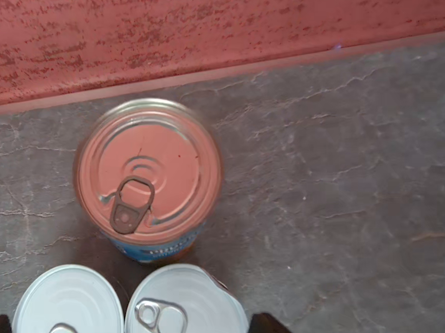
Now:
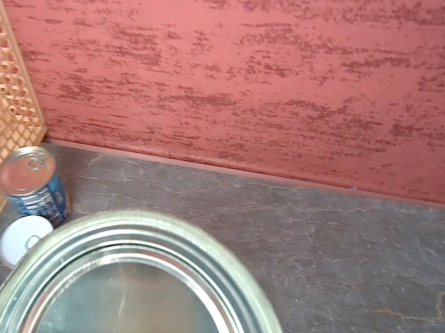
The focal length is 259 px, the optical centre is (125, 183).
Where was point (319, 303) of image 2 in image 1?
[324, 260]
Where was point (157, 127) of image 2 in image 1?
[11, 50]
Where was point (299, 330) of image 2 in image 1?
[300, 318]
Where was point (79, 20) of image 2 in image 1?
out of view
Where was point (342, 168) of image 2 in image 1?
[318, 20]
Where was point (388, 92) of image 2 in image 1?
out of view
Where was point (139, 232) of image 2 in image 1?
moved
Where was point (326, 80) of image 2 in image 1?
out of view
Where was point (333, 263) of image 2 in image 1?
[332, 183]
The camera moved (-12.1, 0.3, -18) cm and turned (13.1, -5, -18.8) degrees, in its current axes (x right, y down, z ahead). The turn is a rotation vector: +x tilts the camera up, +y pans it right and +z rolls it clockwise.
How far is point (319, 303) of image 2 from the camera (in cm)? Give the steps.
Same point in image 1: (324, 260)
Lens distortion: small, but non-square pixels can throw off triangulation
Depth ≈ 35.7 cm
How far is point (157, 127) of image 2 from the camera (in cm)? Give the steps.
Same point in image 1: (11, 50)
Lens distortion: small, but non-square pixels can throw off triangulation
Depth ≈ 50.1 cm
